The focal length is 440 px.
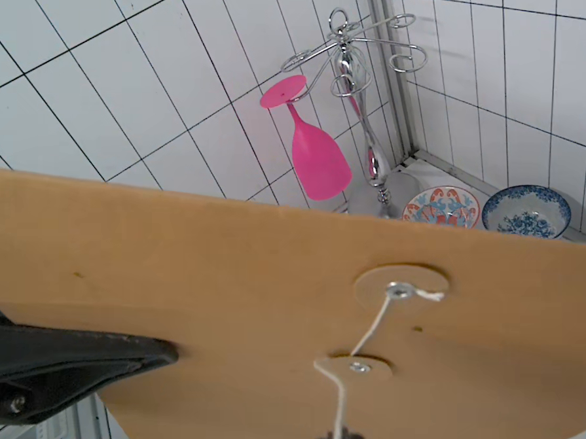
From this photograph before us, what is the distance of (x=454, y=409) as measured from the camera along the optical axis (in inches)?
6.63

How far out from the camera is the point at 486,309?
0.112 metres

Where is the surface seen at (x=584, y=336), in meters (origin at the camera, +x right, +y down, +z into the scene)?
(0.080, 0.030, 0.113)

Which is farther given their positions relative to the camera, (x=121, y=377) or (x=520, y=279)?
(x=121, y=377)

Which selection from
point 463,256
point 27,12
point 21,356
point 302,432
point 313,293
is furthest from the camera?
point 27,12

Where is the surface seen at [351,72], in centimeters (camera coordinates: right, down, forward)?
(8.9, -20.4, 64.4)

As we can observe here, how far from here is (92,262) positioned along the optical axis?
119mm

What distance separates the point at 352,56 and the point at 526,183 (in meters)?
0.346

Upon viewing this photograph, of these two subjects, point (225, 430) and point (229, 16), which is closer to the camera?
point (225, 430)

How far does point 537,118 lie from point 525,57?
0.280 feet

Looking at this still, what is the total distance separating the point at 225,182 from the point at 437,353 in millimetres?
683

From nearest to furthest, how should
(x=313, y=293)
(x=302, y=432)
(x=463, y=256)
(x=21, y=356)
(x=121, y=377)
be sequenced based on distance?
1. (x=463, y=256)
2. (x=313, y=293)
3. (x=21, y=356)
4. (x=121, y=377)
5. (x=302, y=432)

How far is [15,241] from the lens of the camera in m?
0.114

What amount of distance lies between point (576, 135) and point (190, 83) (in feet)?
1.839

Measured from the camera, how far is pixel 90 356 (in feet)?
0.530

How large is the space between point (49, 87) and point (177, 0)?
202mm

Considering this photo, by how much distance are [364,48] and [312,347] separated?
0.729 metres

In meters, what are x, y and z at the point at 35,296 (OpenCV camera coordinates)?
(-0.075, 0.021, 0.139)

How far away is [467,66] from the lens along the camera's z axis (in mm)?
666

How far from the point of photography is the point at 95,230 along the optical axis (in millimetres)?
107

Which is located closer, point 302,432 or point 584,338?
point 584,338

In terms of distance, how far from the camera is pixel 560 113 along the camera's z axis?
0.555 meters

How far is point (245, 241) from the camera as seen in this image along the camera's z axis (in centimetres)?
10.3
